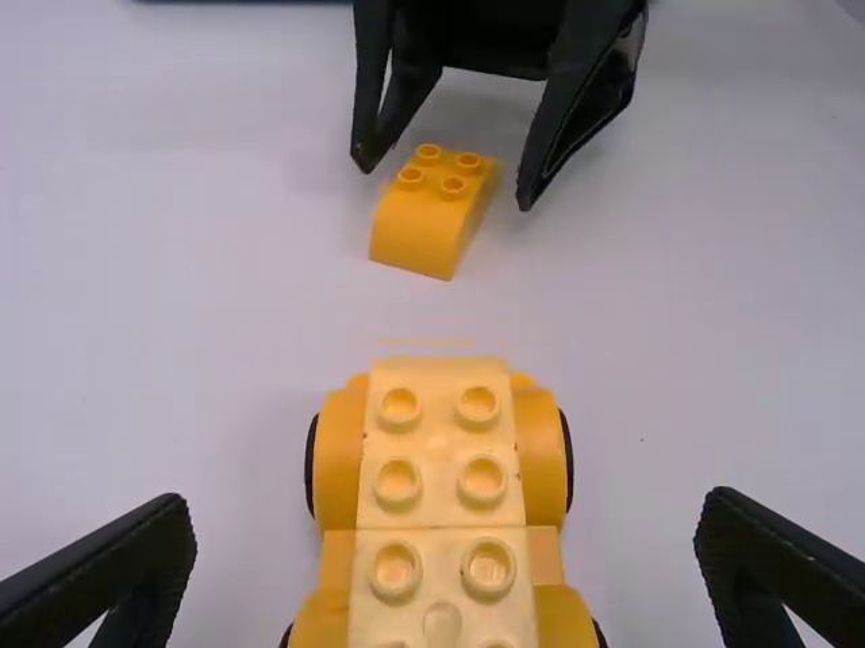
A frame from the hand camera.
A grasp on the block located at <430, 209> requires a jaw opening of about 4 centimetres.
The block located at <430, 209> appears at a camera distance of 19 centimetres.
